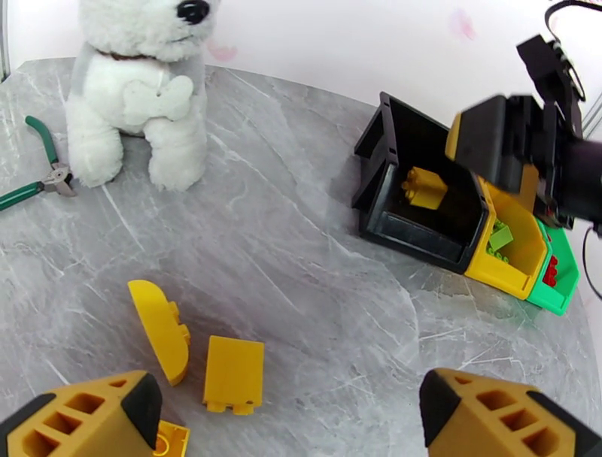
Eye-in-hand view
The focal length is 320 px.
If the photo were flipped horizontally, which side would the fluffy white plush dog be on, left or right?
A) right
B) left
A
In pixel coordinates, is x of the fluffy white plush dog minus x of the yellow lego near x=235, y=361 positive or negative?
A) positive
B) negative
B
